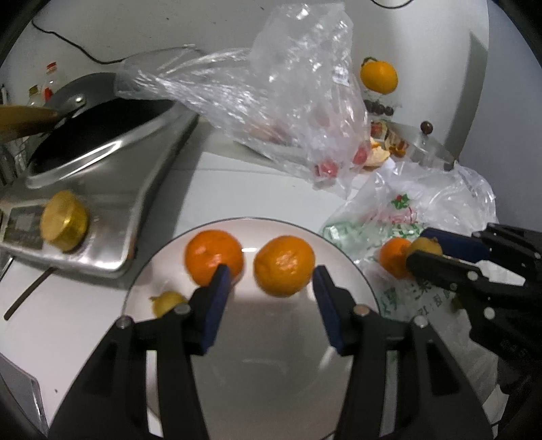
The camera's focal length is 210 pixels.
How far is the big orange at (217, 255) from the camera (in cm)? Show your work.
Actual size ≈ 4.1 cm
Opposite edges: (184, 261), (242, 252)
Size in the image = sqrt((242 - 184)^2 + (261 - 252)^2) = 59 px
Distance from the camera = focal length * actual size / size in the image = 210 * 4.1 / 59 = 14.6 cm
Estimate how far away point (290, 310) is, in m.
0.15
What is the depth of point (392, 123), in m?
0.35
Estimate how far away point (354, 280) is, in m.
0.14
